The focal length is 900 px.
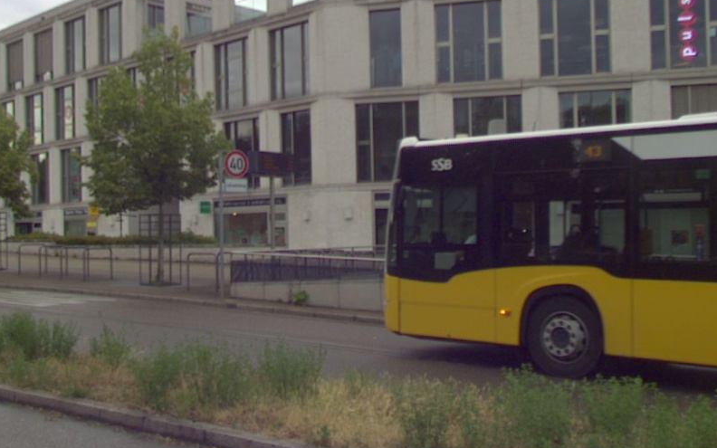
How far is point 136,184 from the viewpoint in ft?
75.5

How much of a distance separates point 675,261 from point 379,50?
108 feet

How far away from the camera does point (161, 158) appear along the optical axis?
22.2 meters

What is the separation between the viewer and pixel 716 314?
9.75m

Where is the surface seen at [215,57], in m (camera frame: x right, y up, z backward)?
(-7.27, 8.21, -45.18)

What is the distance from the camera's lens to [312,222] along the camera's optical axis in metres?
40.0

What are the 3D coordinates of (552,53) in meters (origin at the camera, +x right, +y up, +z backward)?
(7.83, 6.77, -37.93)

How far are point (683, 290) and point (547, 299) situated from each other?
5.11 feet

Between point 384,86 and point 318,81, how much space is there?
2.88 m

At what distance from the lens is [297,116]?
139 ft

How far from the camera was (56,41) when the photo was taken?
183ft

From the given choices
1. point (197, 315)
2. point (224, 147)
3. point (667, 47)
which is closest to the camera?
point (197, 315)

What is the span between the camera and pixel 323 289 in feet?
59.7

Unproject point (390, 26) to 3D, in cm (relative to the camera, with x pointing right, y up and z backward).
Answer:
(144, 896, -4244)

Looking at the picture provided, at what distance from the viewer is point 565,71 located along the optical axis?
124ft

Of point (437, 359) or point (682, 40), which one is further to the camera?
point (682, 40)

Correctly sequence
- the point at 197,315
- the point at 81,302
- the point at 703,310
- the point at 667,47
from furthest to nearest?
the point at 667,47, the point at 81,302, the point at 197,315, the point at 703,310

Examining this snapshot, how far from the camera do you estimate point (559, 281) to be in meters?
10.8

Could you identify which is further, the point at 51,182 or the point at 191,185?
the point at 51,182

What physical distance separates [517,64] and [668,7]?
6.06m

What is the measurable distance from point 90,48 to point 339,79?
69.2ft

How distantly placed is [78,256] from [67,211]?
73.9 ft

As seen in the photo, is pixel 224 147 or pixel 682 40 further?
pixel 682 40
